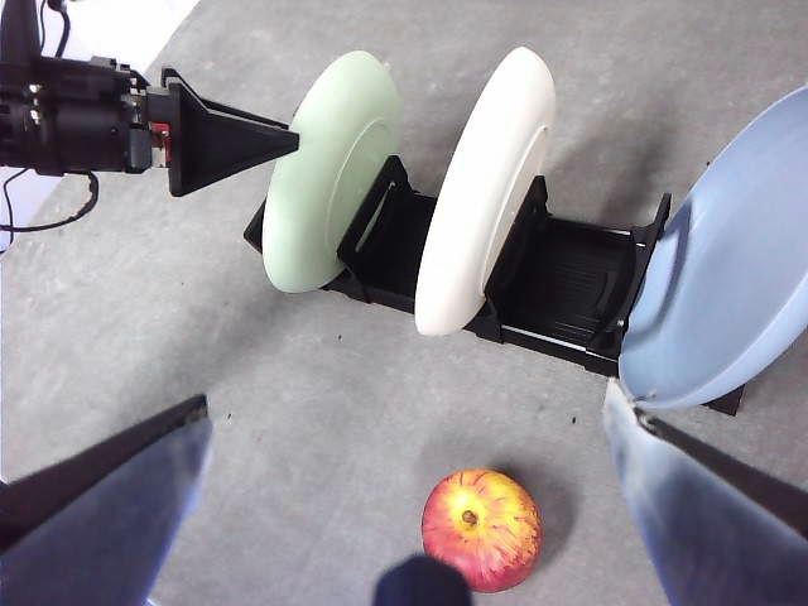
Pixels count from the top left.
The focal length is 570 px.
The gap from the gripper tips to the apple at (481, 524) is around 237 millimeters.
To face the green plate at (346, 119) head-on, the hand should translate 46 millimeters to the left and 47 millimeters up.
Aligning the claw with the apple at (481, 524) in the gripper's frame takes 41 millimeters to the right and 175 millimeters down.
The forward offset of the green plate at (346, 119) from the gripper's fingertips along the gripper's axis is 296 millimeters.
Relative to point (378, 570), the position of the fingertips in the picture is higher.
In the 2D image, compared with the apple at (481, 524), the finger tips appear higher.
